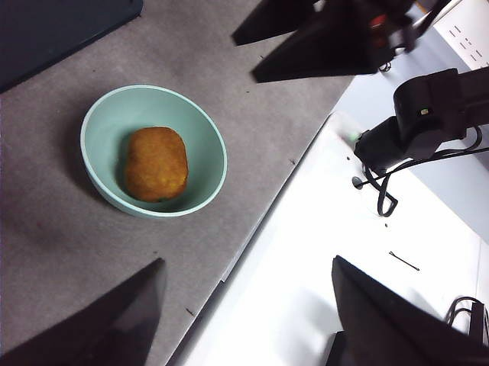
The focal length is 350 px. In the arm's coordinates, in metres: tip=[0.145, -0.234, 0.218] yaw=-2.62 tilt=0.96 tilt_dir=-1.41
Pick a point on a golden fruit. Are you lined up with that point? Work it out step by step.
Golden fruit: at (156, 163)
Where the gripper would land, going straight down: (140, 331)
Offset right in the image ≈ -0.017 m, after correcting for the viewing angle (in raw pixels, the point is right of the landing spot)
Offset up in the image ≈ 0.124 m
Image right, in the arm's axes = (cos(yaw), sin(yaw)) = (cos(-2.62), sin(-2.62)) = (-0.867, -0.498)
Image up, in the arm's axes = (-sin(yaw), cos(yaw)) = (0.498, -0.867)
Move = offset right · image right + offset up · image up = -0.017 · (-0.867, -0.498) + 0.124 · (0.498, -0.867) = (0.076, -0.099) m
Target = tip + move = (0.145, -0.234) + (0.076, -0.099) = (0.221, -0.333) m
Distance to move = √(0.076² + (-0.099)²) = 0.125 m
Lined up (within 0.02 m)? 0.125 ≥ 0.02, so no
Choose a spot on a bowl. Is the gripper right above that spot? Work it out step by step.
Bowl: at (201, 138)
Where the gripper would land, going straight down: (140, 331)
Offset right in the image ≈ 0.022 m
Offset up in the image ≈ 0.165 m
Image right, in the arm's axes = (cos(yaw), sin(yaw)) = (cos(-2.62), sin(-2.62)) = (-0.867, -0.498)
Image up, in the arm's axes = (-sin(yaw), cos(yaw)) = (0.498, -0.867)
Move = offset right · image right + offset up · image up = 0.022 · (-0.867, -0.498) + 0.165 · (0.498, -0.867) = (0.063, -0.154) m
Target = tip + move = (0.145, -0.234) + (0.063, -0.154) = (0.208, -0.388) m
Distance to move = √(0.063² + (-0.154)²) = 0.166 m
Lined up (within 0.02 m)? 0.166 ≥ 0.02, so no
